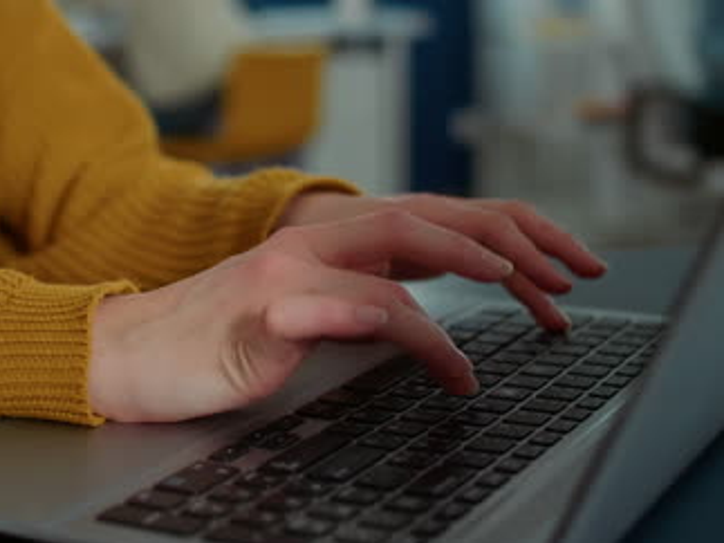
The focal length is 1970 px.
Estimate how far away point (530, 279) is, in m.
1.05
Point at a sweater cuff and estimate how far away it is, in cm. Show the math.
Location: (45, 351)
Edge pixels: (28, 416), (66, 286)
Size in the image = sqrt((66 - 28)^2 + (416 - 286)^2) = 135 px
True size: about 6.5 cm
Depth = focal length * true size / size in the image = 1970 * 6.5 / 135 = 94.9 cm
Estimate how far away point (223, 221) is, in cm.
119.6
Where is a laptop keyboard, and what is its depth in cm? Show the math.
Location: (400, 447)
Edge pixels: (99, 519), (655, 344)
Size in the image = sqrt((655 - 99)^2 + (519 - 344)^2) = 583 px
True size: about 25.1 cm
Depth = focal length * true size / size in the image = 1970 * 25.1 / 583 = 84.8 cm
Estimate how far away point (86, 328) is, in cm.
93.8
